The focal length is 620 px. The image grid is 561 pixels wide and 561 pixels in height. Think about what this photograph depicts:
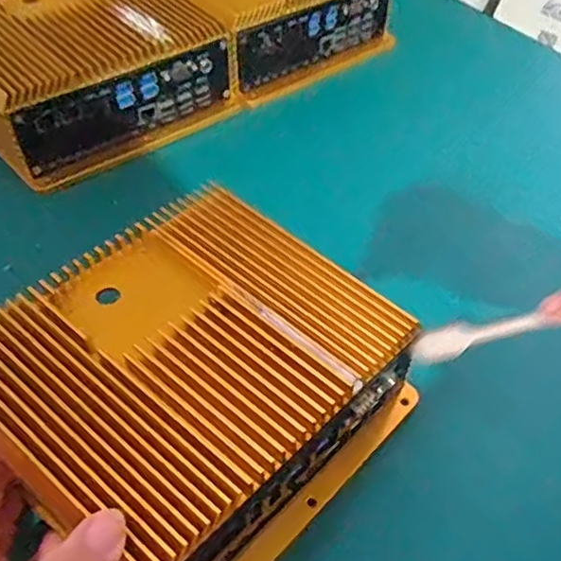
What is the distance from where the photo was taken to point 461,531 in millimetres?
323

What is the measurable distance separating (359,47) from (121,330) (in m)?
0.408

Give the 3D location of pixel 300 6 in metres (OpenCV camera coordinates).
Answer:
(0.019, -0.224, 0.548)

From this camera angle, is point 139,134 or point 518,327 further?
point 139,134

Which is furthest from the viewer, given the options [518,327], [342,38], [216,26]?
[342,38]

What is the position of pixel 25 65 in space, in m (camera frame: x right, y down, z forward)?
(-0.173, -0.144, 0.466)

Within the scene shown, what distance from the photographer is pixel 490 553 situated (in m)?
0.317

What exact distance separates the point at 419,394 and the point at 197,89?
1.054ft

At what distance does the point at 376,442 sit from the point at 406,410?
0.026 m

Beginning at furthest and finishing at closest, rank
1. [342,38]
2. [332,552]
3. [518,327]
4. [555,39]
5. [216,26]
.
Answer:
[555,39] → [342,38] → [216,26] → [332,552] → [518,327]

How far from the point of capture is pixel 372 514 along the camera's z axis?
329mm

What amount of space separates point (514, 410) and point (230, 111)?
0.350 metres

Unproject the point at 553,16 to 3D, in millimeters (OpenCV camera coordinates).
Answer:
(405, -384, 934)

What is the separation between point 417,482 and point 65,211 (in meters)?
0.458

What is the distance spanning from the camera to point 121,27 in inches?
19.55

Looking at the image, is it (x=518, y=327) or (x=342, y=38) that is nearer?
(x=518, y=327)

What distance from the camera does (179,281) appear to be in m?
0.359

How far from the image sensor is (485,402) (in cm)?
34.1

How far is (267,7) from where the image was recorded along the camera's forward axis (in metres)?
0.535

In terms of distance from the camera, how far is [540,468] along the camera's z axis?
0.326 m

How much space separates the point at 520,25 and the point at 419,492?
873 millimetres

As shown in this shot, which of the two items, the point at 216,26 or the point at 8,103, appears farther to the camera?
the point at 216,26

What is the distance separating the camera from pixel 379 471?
34.0 centimetres
